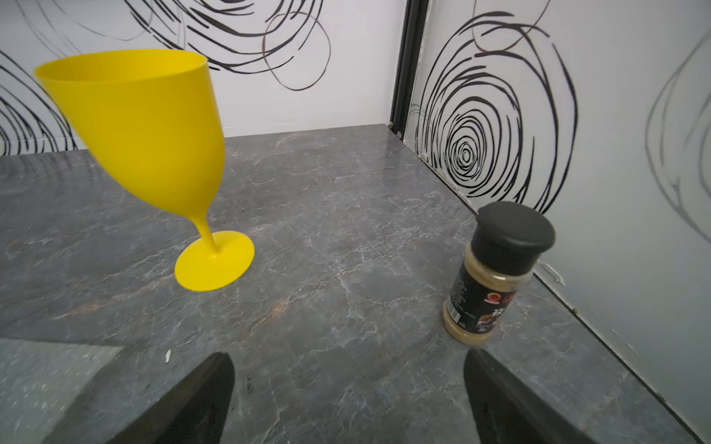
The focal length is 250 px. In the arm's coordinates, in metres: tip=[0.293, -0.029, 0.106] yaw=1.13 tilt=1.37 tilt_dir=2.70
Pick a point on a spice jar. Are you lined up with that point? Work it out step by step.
Spice jar: at (514, 233)
Spot straight below the gripper: (348, 441)
Offset right in the picture ≈ 0.092 m
Offset up in the picture ≈ 0.065 m
Picture right, in the arm's axes = (cos(yaw), sin(yaw)) = (cos(1.13), sin(1.13)) = (0.427, 0.904)
Picture up, in the arm's axes = (-sin(yaw), cos(yaw)) = (-0.904, 0.427)
Move = offset right · picture right + offset up · picture up = 0.092 · (0.427, 0.904) + 0.065 · (-0.904, 0.427) = (-0.019, 0.111) m
Target = tip + move = (0.293, -0.029) + (-0.019, 0.111) = (0.274, 0.082) m
Distance to move = √((-0.019)² + 0.111²) = 0.113 m
Lined up (within 0.02 m)? 0.113 ≥ 0.02, so no
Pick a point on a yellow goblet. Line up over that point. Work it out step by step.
Yellow goblet: at (134, 99)
Spot straight below the gripper: (348, 441)
Offset right in the picture ≈ -0.113 m
Offset up in the picture ≈ 0.093 m
Picture right, in the arm's axes = (cos(yaw), sin(yaw)) = (cos(1.13), sin(1.13)) = (0.427, 0.904)
Picture up, in the arm's axes = (-sin(yaw), cos(yaw)) = (-0.904, 0.427)
Move = offset right · picture right + offset up · picture up = -0.113 · (0.427, 0.904) + 0.093 · (-0.904, 0.427) = (-0.132, -0.062) m
Target = tip + move = (0.293, -0.029) + (-0.132, -0.062) = (0.161, -0.091) m
Distance to move = √((-0.132)² + (-0.062)²) = 0.146 m
Already lined up (within 0.02 m)? 0.146 ≥ 0.02, so no
